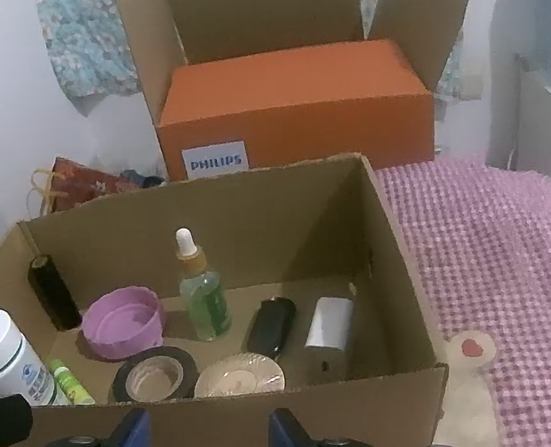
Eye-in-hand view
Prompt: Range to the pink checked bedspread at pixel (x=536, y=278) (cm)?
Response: About 38.4 cm

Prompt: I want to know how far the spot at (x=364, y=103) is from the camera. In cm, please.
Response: About 69.4 cm

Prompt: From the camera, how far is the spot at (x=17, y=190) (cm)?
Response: About 110.1 cm

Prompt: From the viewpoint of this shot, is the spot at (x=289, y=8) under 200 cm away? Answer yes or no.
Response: Yes

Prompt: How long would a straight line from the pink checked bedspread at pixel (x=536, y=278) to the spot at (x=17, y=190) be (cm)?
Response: About 115.2 cm

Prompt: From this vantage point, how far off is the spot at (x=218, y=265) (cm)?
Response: About 41.9 cm

